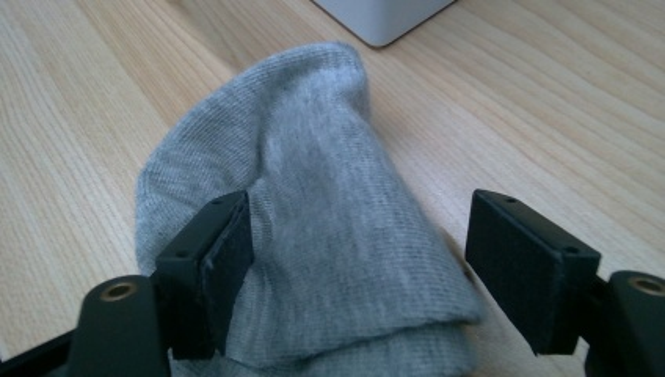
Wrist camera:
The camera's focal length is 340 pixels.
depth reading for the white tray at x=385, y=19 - 0.13 meters
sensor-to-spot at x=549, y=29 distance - 0.14 meters
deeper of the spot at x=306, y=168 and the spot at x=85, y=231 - The spot at x=85, y=231
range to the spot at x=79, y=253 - 0.12 meters
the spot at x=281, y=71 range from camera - 0.10 meters
